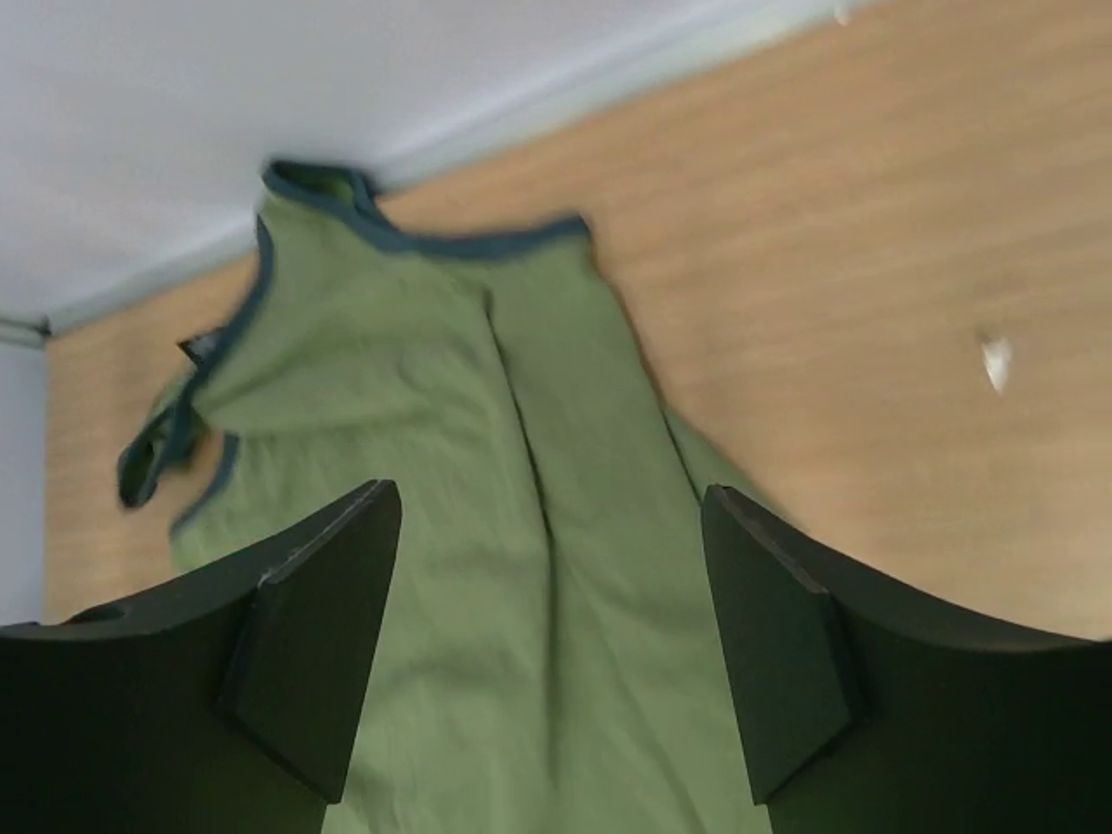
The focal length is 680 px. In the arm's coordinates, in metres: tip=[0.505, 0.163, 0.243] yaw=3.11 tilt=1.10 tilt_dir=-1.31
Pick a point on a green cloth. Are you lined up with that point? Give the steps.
Green cloth: pixel (549, 690)
Where the gripper would land if lowered straight down: (766, 511)
Error right in the picture ≈ -0.124 m
Error up in the picture ≈ -0.101 m
Picture right, in the arm's axes = (cos(yaw), sin(yaw)) = (cos(3.11), sin(3.11)) = (-1.000, 0.032)
Picture up, in the arm's axes = (-sin(yaw), cos(yaw)) = (-0.032, -1.000)
Move = error right × picture right + error up × picture up = -0.124 × (-1.000, 0.032) + (-0.101) × (-0.032, -1.000) = (0.127, 0.097) m
Target = tip + move = (0.505, 0.163) + (0.127, 0.097) = (0.632, 0.260) m
Distance to move = √(0.127² + 0.097²) = 0.160 m
Lined up (within 0.02 m)? 0.160 ≥ 0.02, so no
